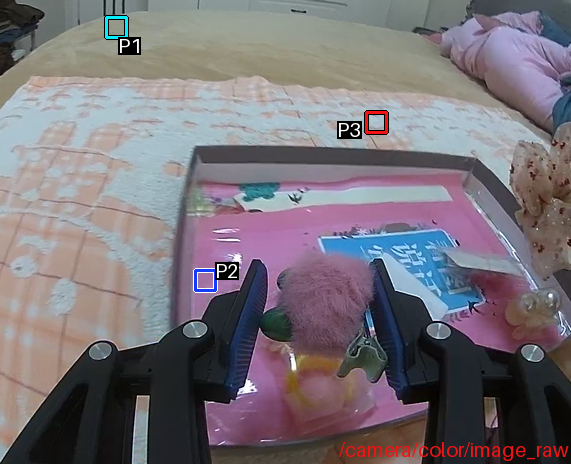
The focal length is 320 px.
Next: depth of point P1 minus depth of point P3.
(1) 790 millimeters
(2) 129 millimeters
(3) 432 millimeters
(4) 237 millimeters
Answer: 3
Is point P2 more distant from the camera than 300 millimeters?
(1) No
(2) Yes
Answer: 1
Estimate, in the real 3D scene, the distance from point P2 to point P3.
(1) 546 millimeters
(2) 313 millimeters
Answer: 2
